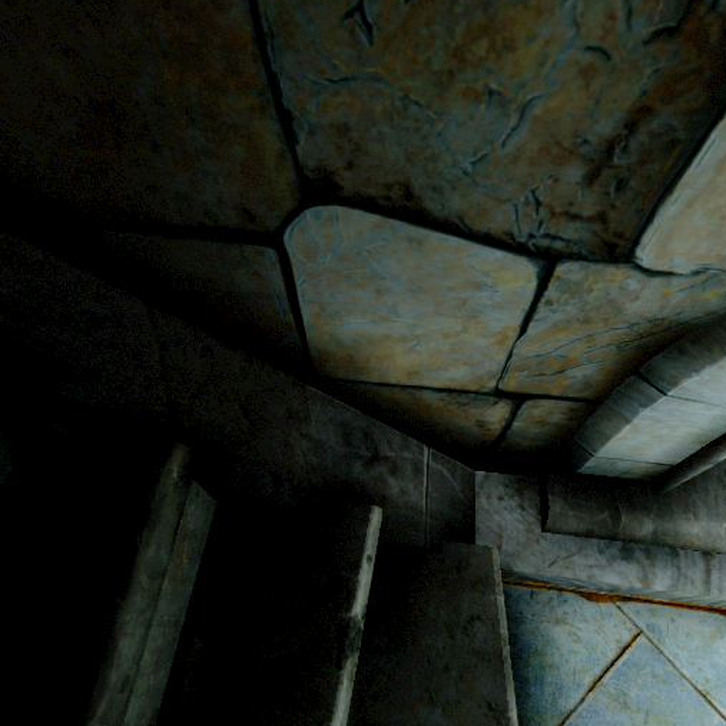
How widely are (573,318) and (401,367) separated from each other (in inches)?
15.4

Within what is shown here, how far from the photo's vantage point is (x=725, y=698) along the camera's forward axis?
48.6 inches

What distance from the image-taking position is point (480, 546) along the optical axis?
1.22m

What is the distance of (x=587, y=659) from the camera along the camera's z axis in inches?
50.7

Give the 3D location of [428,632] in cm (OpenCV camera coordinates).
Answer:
(16, 64, 112)

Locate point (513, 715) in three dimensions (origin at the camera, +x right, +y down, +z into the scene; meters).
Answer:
(0.33, 0.77, 1.03)

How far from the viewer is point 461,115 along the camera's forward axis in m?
0.56

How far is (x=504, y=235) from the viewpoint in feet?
2.33

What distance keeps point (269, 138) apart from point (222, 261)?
0.29 metres

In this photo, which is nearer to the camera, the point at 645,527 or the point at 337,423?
the point at 337,423

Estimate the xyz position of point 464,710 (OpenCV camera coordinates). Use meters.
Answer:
(0.23, 0.76, 1.03)

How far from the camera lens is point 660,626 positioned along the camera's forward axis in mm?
1322

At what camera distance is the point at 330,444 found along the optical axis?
107cm

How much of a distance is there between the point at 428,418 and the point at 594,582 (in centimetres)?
63

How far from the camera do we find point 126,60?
56 cm

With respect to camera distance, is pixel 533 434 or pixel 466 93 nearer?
pixel 466 93

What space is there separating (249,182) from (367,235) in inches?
7.8

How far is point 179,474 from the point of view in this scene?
82cm

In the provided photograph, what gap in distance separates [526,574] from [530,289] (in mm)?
895

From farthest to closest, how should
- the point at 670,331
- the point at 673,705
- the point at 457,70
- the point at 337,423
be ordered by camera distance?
1. the point at 673,705
2. the point at 337,423
3. the point at 670,331
4. the point at 457,70

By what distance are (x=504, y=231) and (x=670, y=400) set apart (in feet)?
1.90

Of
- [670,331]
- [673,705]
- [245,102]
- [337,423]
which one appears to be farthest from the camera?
[673,705]

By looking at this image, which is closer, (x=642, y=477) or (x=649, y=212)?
(x=649, y=212)
